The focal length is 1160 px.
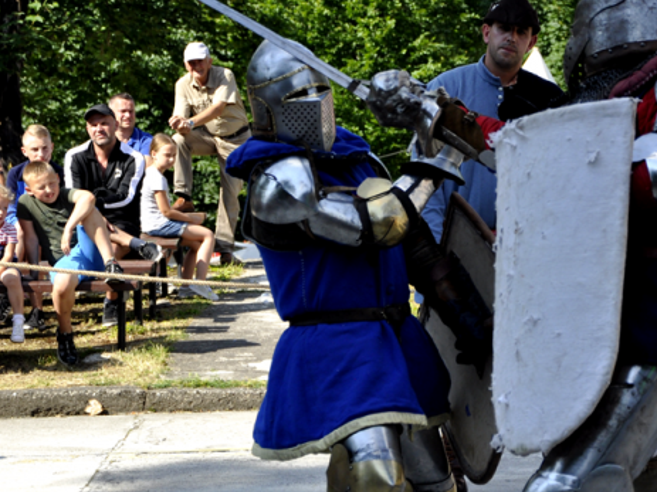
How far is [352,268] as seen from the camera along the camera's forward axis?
324 cm

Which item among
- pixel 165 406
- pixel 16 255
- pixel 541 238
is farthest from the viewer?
pixel 16 255

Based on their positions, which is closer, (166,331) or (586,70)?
(586,70)

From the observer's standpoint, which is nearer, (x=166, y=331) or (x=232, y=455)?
(x=232, y=455)

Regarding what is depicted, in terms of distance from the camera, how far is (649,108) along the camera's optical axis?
2.74 meters

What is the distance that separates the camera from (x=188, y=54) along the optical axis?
1014 cm

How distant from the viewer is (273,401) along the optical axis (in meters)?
3.25

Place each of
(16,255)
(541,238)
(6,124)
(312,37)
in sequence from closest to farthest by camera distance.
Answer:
(541,238) → (16,255) → (6,124) → (312,37)

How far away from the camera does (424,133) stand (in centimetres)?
321

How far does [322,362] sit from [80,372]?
15.9 feet

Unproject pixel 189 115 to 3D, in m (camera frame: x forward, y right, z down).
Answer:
(10.67, -1.26, -1.19)

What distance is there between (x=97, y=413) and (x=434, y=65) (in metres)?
17.2

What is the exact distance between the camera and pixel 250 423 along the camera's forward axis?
658 cm

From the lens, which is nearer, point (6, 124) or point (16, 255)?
point (16, 255)

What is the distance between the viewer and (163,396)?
23.0ft

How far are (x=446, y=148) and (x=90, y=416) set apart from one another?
4.28 m

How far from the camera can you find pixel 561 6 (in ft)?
74.5

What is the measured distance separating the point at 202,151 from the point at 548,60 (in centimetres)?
1294

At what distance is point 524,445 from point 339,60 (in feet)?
70.6

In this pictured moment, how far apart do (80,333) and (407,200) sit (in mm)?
6198

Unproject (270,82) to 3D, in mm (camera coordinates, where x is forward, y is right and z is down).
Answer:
(3299, -163, -461)

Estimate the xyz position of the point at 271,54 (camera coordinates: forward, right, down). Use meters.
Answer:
(3.35, -0.16, -0.55)

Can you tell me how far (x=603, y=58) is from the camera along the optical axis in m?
2.85
